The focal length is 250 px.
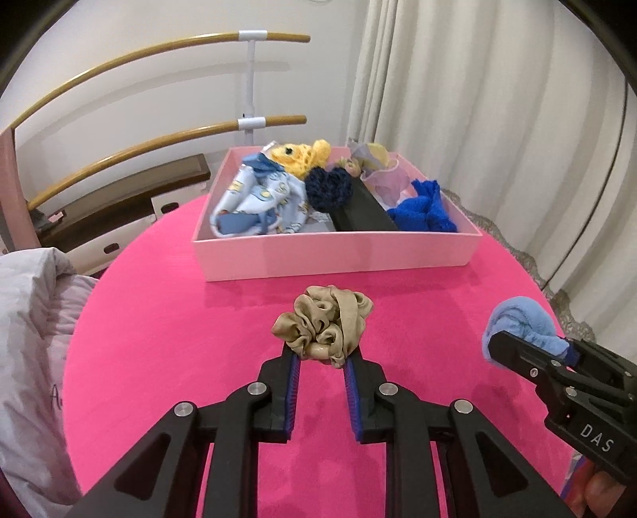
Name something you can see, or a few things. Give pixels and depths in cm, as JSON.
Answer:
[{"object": "pink round table", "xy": [159, 319], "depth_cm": 19.2}, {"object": "black case", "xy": [360, 213], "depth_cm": 26.8}, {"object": "yellow crochet toy", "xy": [301, 155], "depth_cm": 30.2}, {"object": "royal blue cloth", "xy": [424, 207], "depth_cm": 27.2}, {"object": "patterned cloth", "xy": [263, 199], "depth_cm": 22.6}, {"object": "pink box", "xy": [339, 255], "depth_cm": 23.2}]

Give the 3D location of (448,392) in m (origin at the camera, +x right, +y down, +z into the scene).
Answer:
(0.102, 0.095, 0.168)

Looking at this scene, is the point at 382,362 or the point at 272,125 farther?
the point at 272,125

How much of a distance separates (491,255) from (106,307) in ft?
1.590

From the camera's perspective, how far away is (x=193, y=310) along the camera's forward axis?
0.203 metres

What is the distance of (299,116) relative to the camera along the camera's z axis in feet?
3.571

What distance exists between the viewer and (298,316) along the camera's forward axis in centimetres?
10.7

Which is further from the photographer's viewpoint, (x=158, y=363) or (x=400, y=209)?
(x=400, y=209)

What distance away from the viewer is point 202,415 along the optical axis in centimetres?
6.5

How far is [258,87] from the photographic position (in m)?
1.112

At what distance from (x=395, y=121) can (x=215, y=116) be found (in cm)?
100.5

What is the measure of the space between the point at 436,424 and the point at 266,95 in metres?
1.592

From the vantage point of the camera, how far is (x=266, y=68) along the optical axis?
104.1cm

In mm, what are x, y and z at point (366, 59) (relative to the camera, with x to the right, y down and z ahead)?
(265, -1256, 1060)

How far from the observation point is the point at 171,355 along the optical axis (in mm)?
171

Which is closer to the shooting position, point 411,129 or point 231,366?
point 231,366

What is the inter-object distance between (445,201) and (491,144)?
82.6 centimetres

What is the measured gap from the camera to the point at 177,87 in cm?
87.7
